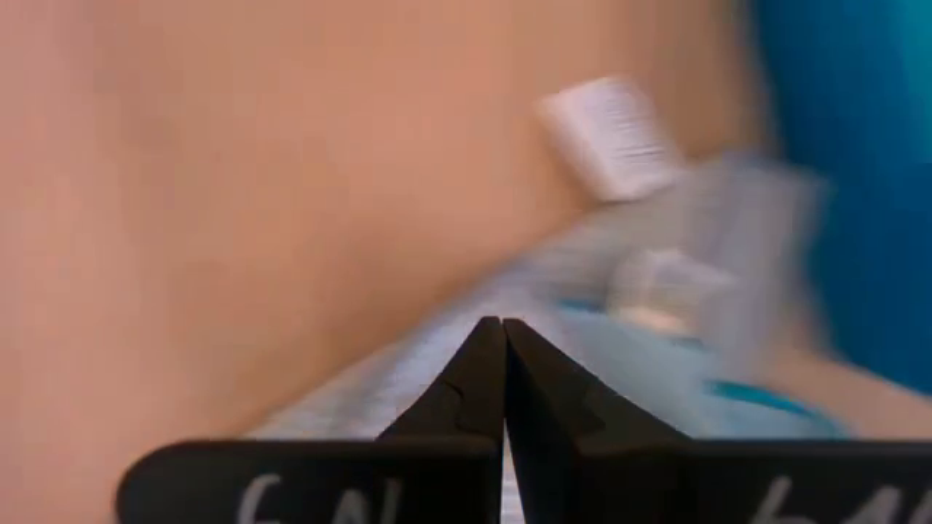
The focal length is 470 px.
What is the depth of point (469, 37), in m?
0.179
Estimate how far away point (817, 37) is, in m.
0.184
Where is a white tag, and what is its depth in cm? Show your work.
Location: (600, 118)
Opposite edges: (582, 84), (644, 196)
Span in pixels = √((644 - 582)² + (196 - 84)²) = 128 px
Real span ≈ 5.0 cm
Distance from the camera = focal length × real span / span in pixels = 470 × 5.0 / 128 = 18.4 cm
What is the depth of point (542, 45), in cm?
18.4
